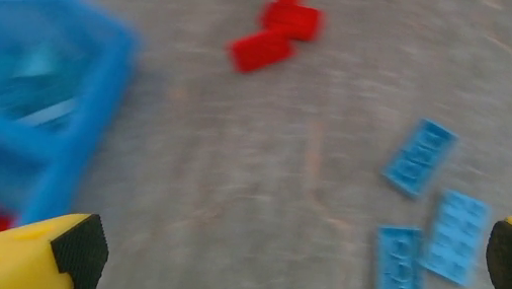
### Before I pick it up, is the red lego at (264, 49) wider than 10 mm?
yep

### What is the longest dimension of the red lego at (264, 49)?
62 mm or so.

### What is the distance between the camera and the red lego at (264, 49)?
Around 428 mm.

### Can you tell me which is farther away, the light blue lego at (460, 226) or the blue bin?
I think the blue bin.

